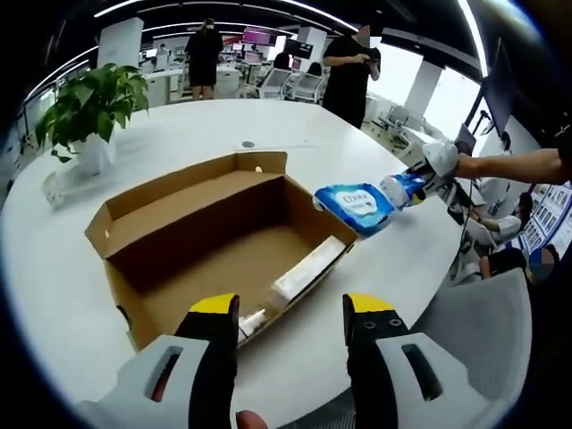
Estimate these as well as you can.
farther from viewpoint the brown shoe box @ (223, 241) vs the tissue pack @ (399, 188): The tissue pack.
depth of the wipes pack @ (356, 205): 383 mm.
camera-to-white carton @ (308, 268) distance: 222 mm.
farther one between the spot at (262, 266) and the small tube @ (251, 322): The spot at (262, 266).
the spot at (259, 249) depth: 297 mm.
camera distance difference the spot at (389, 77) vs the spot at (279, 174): 3387 mm.
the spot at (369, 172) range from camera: 595 mm.
